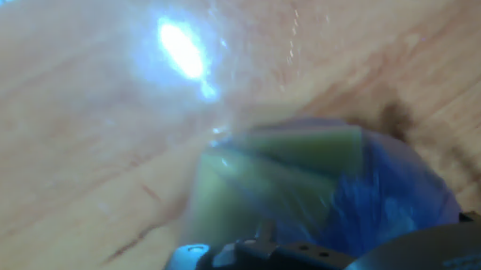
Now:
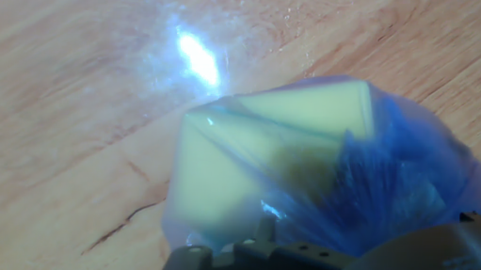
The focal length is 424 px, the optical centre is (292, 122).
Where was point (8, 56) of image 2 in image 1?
[34, 91]
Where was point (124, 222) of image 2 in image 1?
[138, 238]
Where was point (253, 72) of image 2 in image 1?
[257, 108]
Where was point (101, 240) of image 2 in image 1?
[118, 255]
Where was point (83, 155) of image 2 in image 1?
[103, 181]
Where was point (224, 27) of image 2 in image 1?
[232, 67]
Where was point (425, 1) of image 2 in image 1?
[412, 46]
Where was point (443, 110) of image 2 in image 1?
[423, 141]
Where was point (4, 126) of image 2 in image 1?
[31, 154]
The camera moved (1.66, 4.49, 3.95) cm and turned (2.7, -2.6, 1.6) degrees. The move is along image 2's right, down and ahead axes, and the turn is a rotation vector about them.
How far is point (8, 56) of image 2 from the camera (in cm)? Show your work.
In image 1: (34, 91)
Lens distortion: small
With the camera's turn undone = (34, 91) rotated by (-2.7, 2.6, -1.6) degrees = (60, 118)
Parallax in y = 118 - 56 = 62 px
Pixels from centre = 118 - 122 = -4 px
Depth = (focal length · move down - pixels from centre · move ahead) / parallax = (424 · 4.49 - (-4) · 3.95) / 62 = (1903.76 - (-15.8)) / 62 = 1919.56 / 62 = 31.0 cm
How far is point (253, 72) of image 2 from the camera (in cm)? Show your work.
In image 1: (257, 108)
Lens distortion: small
With the camera's turn undone = (257, 108) rotated by (-2.7, 2.6, -1.6) degrees = (276, 129)
Parallax in y = 129 - 72 = 57 px
Pixels from centre = 129 - 122 = 7 px
Depth = (focal length · move down - pixels from centre · move ahead) / parallax = (424 · 4.49 - 7 · 3.95) / 57 = (1903.76 - 27.65) / 57 = 1876.11 / 57 = 32.9 cm
